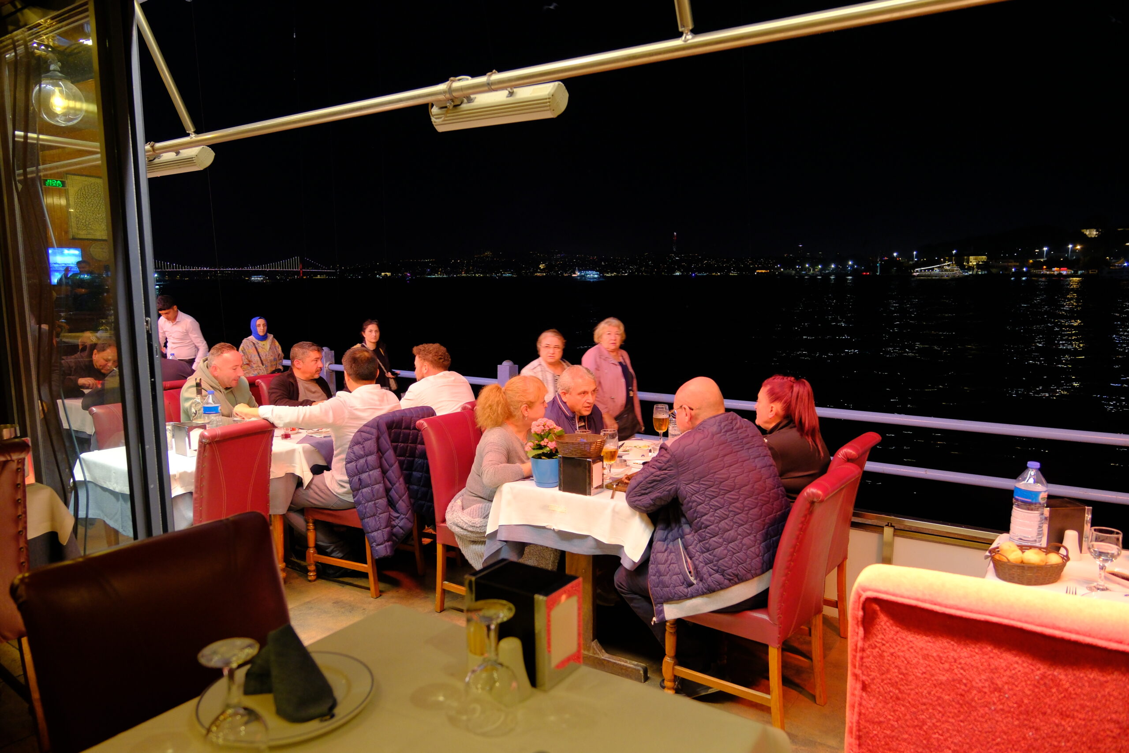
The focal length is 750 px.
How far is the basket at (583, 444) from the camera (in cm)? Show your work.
Opposite edges: (556, 442), (604, 445)
True span ≈ 20.1 cm
Span in pixels = √((604 − 556)² + (445 − 442)²) = 48 px
Depth = focal length × true span ÷ span in pixels = 750 × 20.1 ÷ 48 = 314.1 cm
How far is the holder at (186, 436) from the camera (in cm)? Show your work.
Opposite edges: (170, 428), (206, 428)
True span ≈ 20.6 cm
Span in pixels = 206 − 170 = 36 px
Depth = focal length × true span ÷ span in pixels = 750 × 20.6 ÷ 36 = 429.2 cm
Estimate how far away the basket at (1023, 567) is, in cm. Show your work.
Opposite edges: (988, 551), (1067, 557)
True span ≈ 25.0 cm
Span in pixels = √((1067 − 988)² + (557 − 551)²) = 79 px
Depth = focal length × true span ÷ span in pixels = 750 × 25.0 ÷ 79 = 237.3 cm
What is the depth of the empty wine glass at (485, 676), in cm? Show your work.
Opposite edges: (500, 600), (480, 734)
True span ≈ 19.9 cm
Span in pixels = √((500 − 480)² + (734 − 600)²) = 135 px
Depth = focal length × true span ÷ span in pixels = 750 × 19.9 ÷ 135 = 110.6 cm
